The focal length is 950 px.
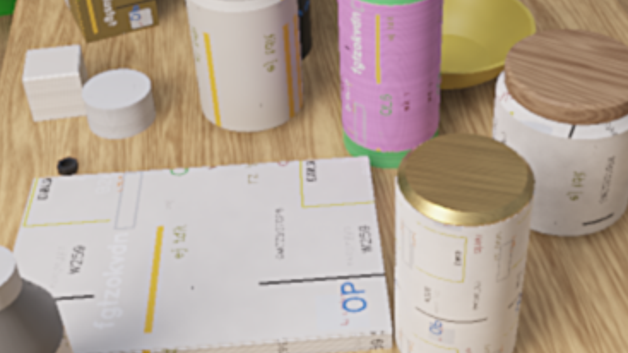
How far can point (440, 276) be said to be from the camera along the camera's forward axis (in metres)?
0.454

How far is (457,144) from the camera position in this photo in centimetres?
46.5

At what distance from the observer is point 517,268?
463mm

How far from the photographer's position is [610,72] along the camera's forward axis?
21.25 inches

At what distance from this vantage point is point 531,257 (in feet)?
1.879

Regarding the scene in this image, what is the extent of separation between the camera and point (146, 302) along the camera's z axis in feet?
1.785
